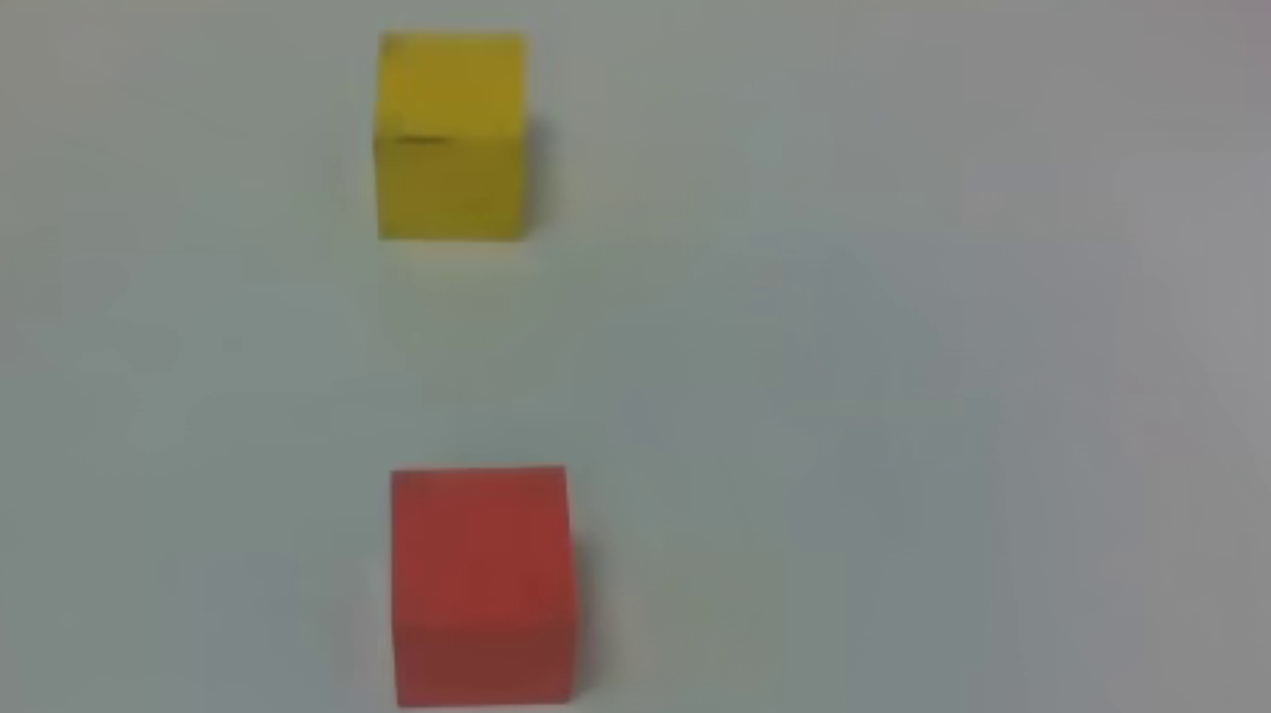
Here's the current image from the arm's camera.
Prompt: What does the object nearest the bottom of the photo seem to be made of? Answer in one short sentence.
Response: It looks like painted wood or plastic, though the blurry image makes it hard to be certain.

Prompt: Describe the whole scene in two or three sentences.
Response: Two cubes, one yellow and one red, sit on a plain, pale grey surface. The yellow cube is near the top of the view and the red one is near the bottom, both left of centre. The rest of the surface is empty.

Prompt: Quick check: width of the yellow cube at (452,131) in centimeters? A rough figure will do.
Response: About 4 centimeters

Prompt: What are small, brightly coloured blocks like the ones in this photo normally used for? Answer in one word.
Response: Stacking

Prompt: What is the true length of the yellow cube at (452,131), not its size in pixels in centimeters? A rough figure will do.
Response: About 6 centimeters

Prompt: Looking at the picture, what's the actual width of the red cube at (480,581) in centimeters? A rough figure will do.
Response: About 4 centimeters

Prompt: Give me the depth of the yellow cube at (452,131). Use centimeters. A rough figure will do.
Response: About 45 centimeters

